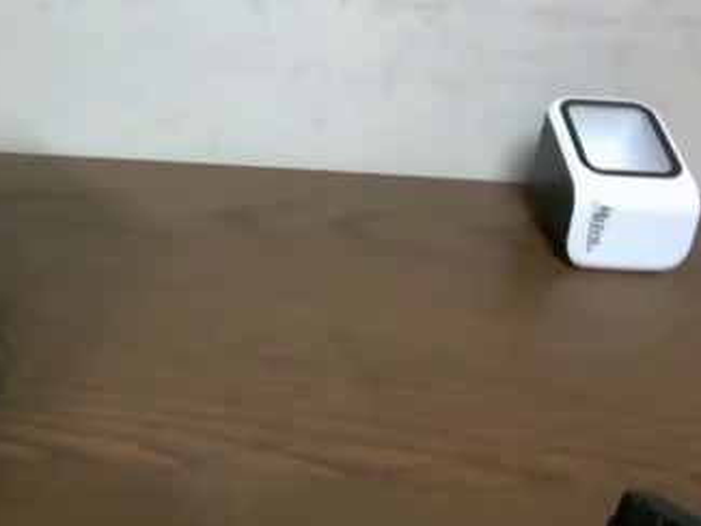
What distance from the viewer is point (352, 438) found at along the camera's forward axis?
0.343 meters

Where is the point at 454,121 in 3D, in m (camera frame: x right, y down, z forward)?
(0.085, -0.119, 0.612)

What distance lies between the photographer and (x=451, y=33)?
1.891 feet

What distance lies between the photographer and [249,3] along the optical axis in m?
0.551

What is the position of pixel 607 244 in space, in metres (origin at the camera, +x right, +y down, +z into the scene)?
(0.175, -0.012, 0.508)

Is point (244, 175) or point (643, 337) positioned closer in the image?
point (643, 337)

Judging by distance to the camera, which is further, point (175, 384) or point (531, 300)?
point (531, 300)

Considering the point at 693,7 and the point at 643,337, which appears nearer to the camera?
the point at 643,337

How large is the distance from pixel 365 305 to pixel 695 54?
0.364 meters

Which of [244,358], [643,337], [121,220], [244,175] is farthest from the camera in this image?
[244,175]

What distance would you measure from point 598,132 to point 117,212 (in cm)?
36.2

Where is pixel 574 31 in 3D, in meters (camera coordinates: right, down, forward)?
(0.175, -0.183, 0.585)

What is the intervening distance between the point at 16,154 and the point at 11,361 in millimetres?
303

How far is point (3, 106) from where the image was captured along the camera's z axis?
1.881ft

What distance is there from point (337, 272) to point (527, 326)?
0.125 meters

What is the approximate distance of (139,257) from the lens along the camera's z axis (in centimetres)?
46.6

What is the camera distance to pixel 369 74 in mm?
586

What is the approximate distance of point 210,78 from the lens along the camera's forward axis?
577 mm

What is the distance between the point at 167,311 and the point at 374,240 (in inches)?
6.80

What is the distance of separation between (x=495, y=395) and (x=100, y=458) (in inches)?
8.13

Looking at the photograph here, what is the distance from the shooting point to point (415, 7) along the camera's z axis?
0.564 meters

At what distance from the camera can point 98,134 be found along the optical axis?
59.3cm

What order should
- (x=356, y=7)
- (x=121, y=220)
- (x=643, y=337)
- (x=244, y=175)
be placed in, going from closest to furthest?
(x=643, y=337) < (x=121, y=220) < (x=356, y=7) < (x=244, y=175)
